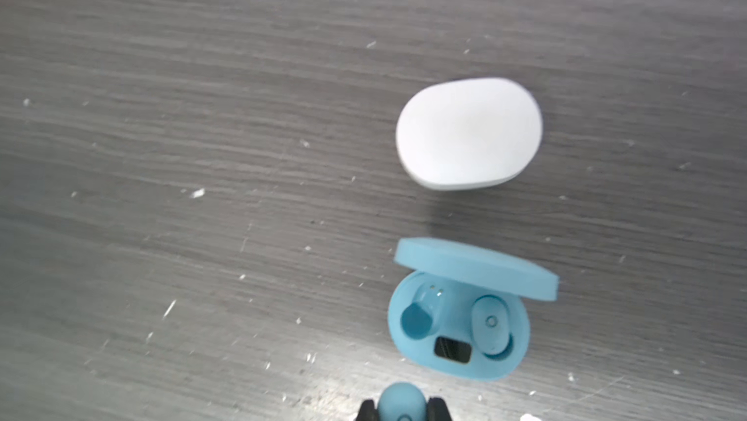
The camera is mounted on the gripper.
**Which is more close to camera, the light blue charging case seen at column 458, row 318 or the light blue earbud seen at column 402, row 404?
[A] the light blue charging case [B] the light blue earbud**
[B] the light blue earbud

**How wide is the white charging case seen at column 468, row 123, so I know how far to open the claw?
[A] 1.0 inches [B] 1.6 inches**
[B] 1.6 inches

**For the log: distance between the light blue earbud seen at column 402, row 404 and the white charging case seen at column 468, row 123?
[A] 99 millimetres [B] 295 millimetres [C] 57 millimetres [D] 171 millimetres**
[A] 99 millimetres

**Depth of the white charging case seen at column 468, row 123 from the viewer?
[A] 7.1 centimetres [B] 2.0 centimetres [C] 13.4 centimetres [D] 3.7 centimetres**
[C] 13.4 centimetres

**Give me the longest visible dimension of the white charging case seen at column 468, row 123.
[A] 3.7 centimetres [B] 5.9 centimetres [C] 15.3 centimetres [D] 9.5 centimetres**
[B] 5.9 centimetres

